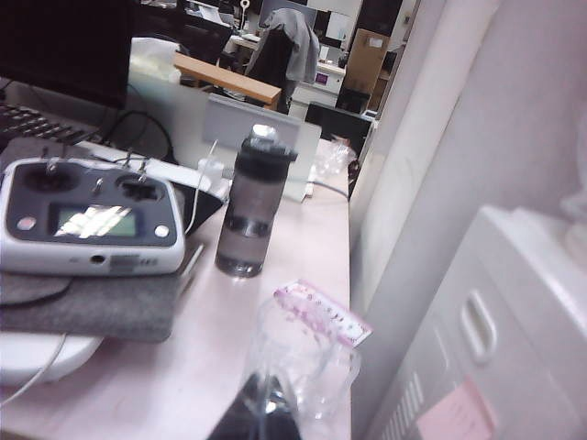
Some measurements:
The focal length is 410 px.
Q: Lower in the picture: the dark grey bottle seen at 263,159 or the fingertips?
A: The fingertips
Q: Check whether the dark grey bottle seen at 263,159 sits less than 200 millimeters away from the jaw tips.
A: No
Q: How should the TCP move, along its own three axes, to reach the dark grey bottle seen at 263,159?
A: Left: 41 millimeters, down: 102 millimeters, forward: 418 millimeters
